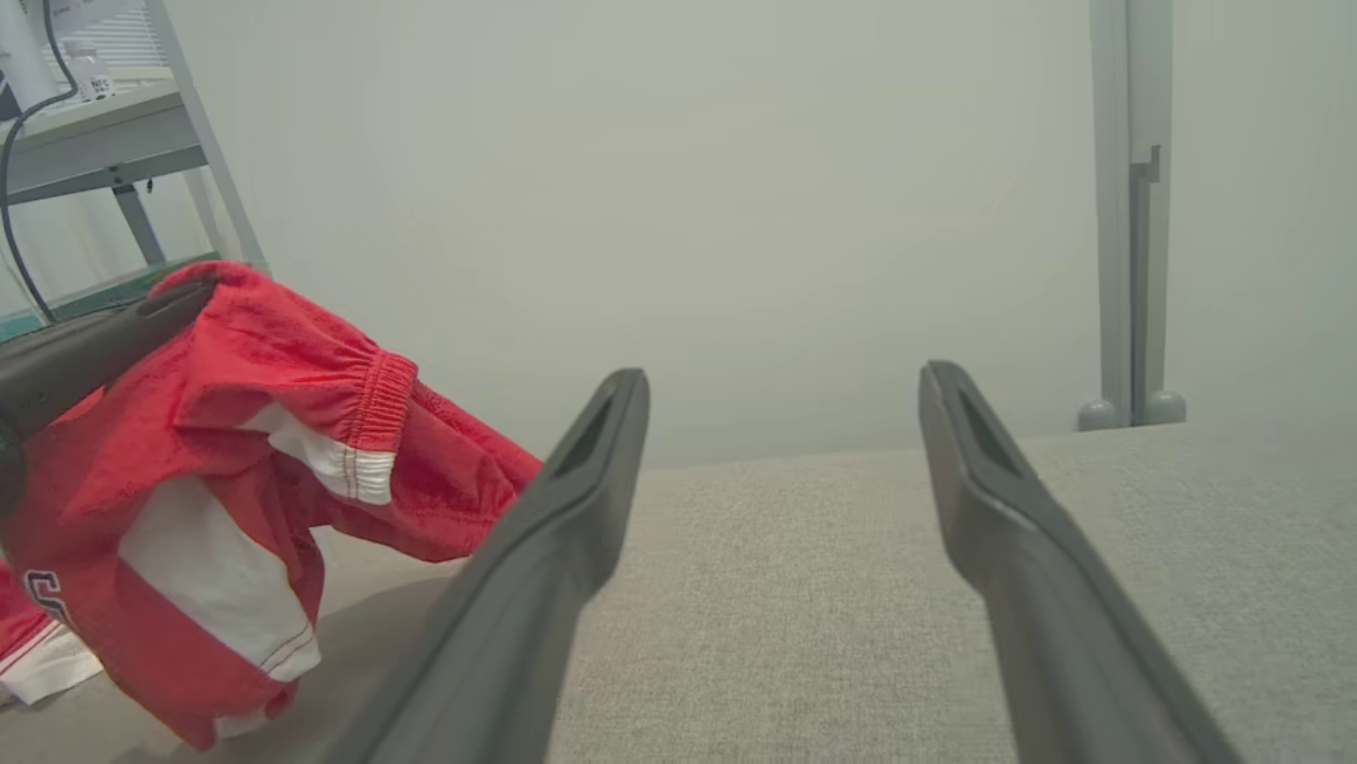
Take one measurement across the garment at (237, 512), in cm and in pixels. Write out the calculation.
Real span ≈ 14.8 cm
Endpoints: (107, 670), (376, 346)
Apparent span = √((376 - 107)² + (670 - 346)²) = 421 px
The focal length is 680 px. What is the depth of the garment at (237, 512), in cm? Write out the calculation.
Distance = focal length · real span / apparent span = 680 · 14.8 / 421 = 23.9 cm
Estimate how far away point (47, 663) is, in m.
0.352
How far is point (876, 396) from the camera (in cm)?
75.8
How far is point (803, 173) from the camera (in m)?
0.688
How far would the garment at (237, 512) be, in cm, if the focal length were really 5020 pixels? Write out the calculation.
Distance = focal length · real span / apparent span = 5020 · 14.8 / 421 = 176.5 cm
